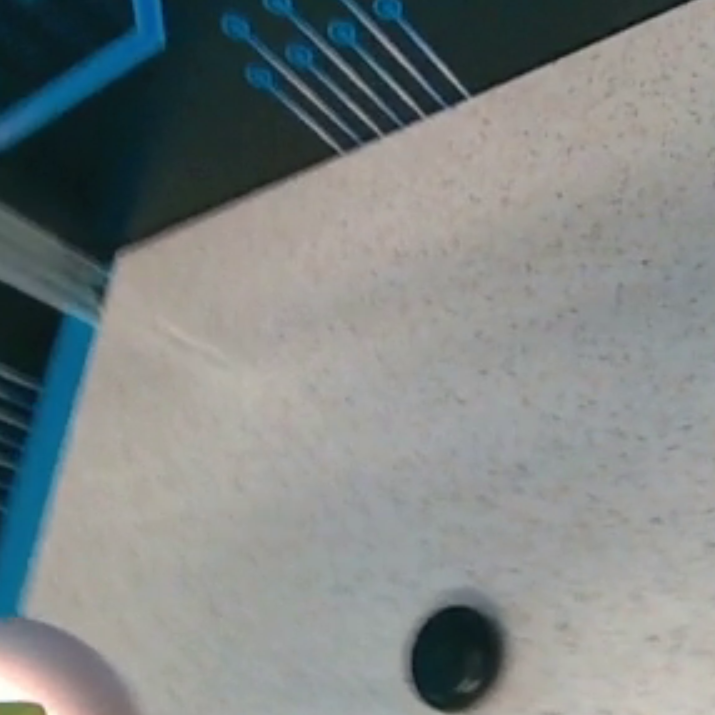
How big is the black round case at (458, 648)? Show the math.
True size ≈ 4.8 cm
Edges: (443, 711), (469, 607)
Apparent size = √((469 − 443)² + (711 − 607)²) = 107 px
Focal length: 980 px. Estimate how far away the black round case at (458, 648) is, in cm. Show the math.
Depth = focal length × true size ÷ apparent size = 980 × 4.8 ÷ 107 = 44.0 cm
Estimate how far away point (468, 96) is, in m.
0.64
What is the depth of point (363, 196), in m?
0.67
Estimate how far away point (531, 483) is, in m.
0.48
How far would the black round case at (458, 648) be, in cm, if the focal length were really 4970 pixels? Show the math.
Depth = focal length × true size ÷ apparent size = 4970 × 4.8 ÷ 107 = 223.0 cm
